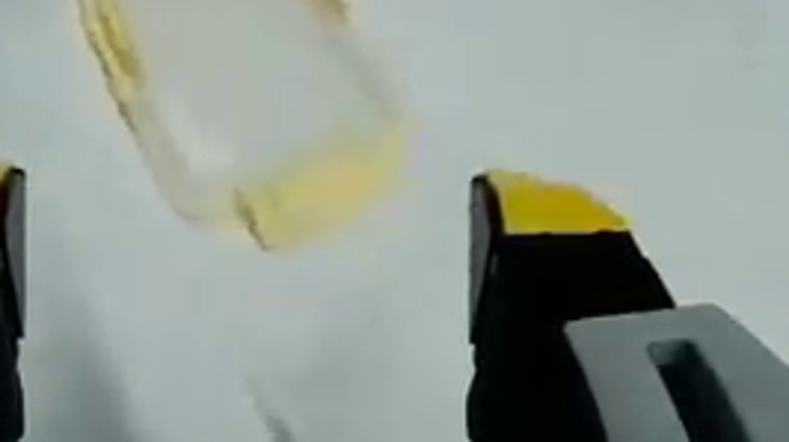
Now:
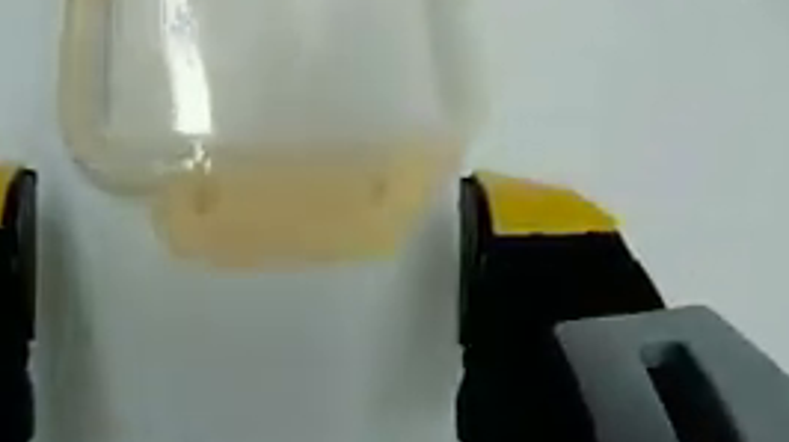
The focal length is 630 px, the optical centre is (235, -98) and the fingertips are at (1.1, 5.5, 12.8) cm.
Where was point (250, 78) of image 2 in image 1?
[263, 131]
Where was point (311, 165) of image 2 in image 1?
[322, 162]
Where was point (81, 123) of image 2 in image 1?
[175, 192]
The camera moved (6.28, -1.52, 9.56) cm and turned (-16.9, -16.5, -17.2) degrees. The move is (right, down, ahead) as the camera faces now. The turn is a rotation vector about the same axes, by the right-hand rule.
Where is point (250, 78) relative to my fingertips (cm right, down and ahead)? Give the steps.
In image 1: (263, 131)
Lens distortion: small
With the camera's turn undone = (263, 131) rotated by (16.9, 16.5, 17.2) degrees = (401, -32)
Shift in x = 401 - 250 = 151 px
Pixels from centre = 401 - 235 = 166 px
Depth = (focal length * move right - pixels from centre * move ahead) / shift = (630 * 6.28 - 166 * 9.56) / 151 = (3956.4 - 1586.96) / 151 = 2369.44 / 151 = 15.7 cm
Right of the camera = (x - centre x) * depth / focal length = (250 - 235) * 15.7 / 630 = 0.4 cm
Down from the camera = (y - centre y) * depth / focal length = (78 - (-98)) * 15.7 / 630 = 4.4 cm
From the fingertips = (right, down, depth) - fingertips = (0.4, 4.4, 15.7) - (1.1, 5.5, 12.8) = (-0.7, -1.1, 2.9) cm
Between the fingers? no
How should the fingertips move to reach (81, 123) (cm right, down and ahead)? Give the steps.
In image 1: (175, 192)
Lens distortion: noticeable, but triangulation still works here
With the camera's turn undone = (175, 192) rotated by (16.9, 16.5, 17.2) degrees = (304, -12)
Shift in x = 304 - 81 = 223 px
Pixels from centre = 304 - 235 = 69 px
Depth = (focal length * move right - pixels from centre * move ahead) / shift = (630 * 6.28 - 69 * 9.56) / 223 = (3956.4 - 659.64) / 223 = 3296.76 / 223 = 14.8 cm
Right of the camera ≈ -3.9 cm
Down from the camera ≈ 5.5 cm
From the fingertips = (right, down, depth) - fingertips = (-3.9, 5.5, 14.8) - (1.1, 5.5, 12.8) = (-5.0, 0.0, 2.0) cm
Between the fingers? no
